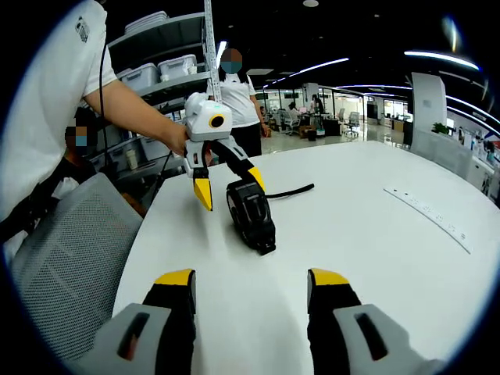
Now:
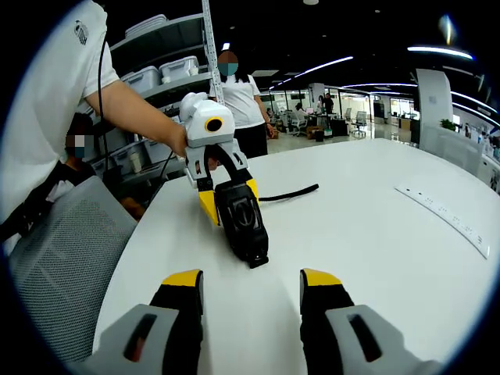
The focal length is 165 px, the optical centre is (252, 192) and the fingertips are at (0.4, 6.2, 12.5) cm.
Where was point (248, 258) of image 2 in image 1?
[259, 247]
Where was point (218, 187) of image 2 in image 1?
[231, 185]
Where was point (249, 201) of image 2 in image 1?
[260, 197]
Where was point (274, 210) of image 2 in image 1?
[274, 207]
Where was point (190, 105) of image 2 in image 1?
[195, 103]
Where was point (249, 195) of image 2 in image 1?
[260, 192]
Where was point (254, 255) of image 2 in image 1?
[264, 243]
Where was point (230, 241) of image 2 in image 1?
[242, 232]
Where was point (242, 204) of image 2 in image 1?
[256, 200]
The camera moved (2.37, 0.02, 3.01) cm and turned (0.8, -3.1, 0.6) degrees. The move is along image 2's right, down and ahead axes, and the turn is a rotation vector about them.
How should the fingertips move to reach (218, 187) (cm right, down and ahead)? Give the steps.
Same point in image 1: (231, 185)
Lens distortion: small
Corrected for the turn = (231, 185) rotated by (-0.8, 3.1, -0.6) degrees = (240, 188)
Disparity in x = 240 - 218 = 22 px
Pixels from centre = 240 - 252 = -12 px
Depth = (focal length * move right - pixels from centre * move ahead) / disparity = (165 * 2.37 - (-12) * 3.01) / 22 = (391.05 - (-36.12)) / 22 = 427.17 / 22 = 19.4 cm
Right of the camera = (x - centre x) * depth / focal length = (218 - 252) * 19.4 / 165 = -4.0 cm
Down from the camera = (y - centre y) * depth / focal length = (187 - 192) * 19.4 / 165 = -0.6 cm
Offset = (right, down, depth) - fingertips = (-4.0, -0.6, 19.4) - (0.4, 6.2, 12.5) = (-4.4, -6.8, 6.9) cm
Between the fingers? no
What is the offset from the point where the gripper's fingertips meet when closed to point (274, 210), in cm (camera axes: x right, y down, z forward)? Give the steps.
Same point in image 1: (274, 207)
Lens distortion: small
Corrected for the turn = (274, 207) rotated by (-0.8, 3.1, -0.6) degrees = (283, 209)
Disparity in x = 283 - 274 = 9 px, too small to triangulate
Depth by eye ~ 28.2 cm
Right of the camera = (x - centre x) * depth / focal length = (274 - 252) * 28.2 / 165 = 3.8 cm
Down from the camera = (y - centre y) * depth / focal length = (210 - 192) * 28.2 / 165 = 3.1 cm
Offset = (right, down, depth) - fingertips = (3.8, 3.1, 28.2) - (0.4, 6.2, 12.5) = (3.4, -3.1, 15.7) cm
Between the fingers? no
